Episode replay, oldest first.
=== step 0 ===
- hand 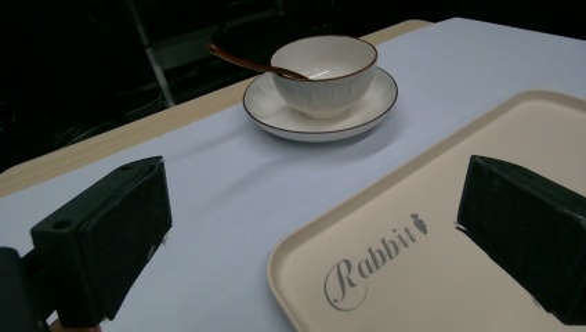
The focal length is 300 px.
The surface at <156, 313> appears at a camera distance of 20 cm.
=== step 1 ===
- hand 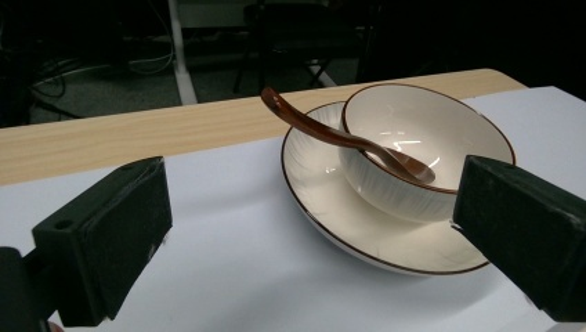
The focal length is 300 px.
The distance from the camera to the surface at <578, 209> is 6 cm.
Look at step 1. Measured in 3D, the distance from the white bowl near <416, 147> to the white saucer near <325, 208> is 9 cm.
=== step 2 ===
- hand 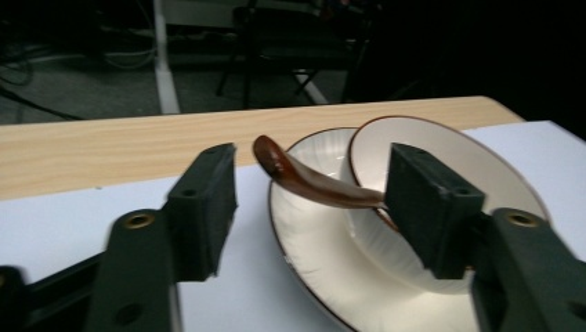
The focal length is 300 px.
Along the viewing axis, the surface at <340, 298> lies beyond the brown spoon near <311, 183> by 8 cm.
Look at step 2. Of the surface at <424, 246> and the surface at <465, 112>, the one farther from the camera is the surface at <465, 112>.
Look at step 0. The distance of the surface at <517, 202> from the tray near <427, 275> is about 16 cm.
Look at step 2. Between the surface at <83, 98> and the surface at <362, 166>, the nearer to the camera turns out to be the surface at <362, 166>.
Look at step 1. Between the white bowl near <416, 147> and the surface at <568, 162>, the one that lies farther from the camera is the surface at <568, 162>.
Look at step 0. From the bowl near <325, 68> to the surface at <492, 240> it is 32 cm.
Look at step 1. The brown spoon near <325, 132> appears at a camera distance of 14 cm.
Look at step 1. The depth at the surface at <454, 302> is 19 cm.
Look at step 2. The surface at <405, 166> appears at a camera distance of 9 cm.
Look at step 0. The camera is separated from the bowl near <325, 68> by 37 cm.
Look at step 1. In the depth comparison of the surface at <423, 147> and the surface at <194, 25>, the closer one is the surface at <423, 147>.
